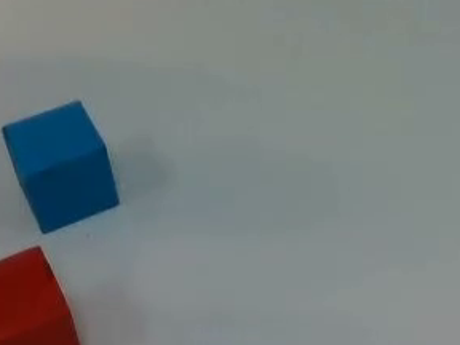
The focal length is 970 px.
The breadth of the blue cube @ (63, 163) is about 5.1cm.
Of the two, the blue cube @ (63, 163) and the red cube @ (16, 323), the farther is the blue cube.
